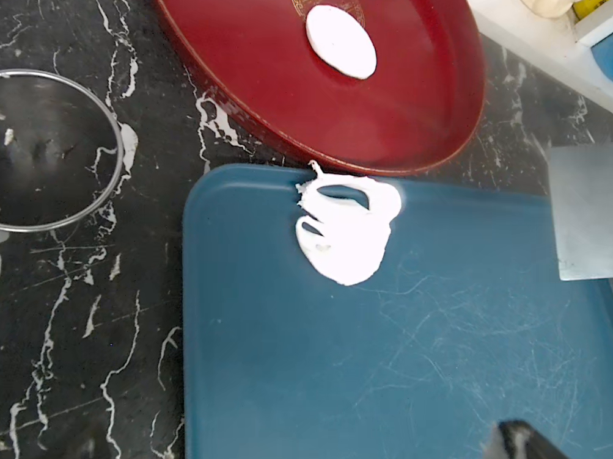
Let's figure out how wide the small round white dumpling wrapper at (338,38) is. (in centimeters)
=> 6.7 cm
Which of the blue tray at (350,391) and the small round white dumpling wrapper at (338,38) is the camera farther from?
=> The small round white dumpling wrapper
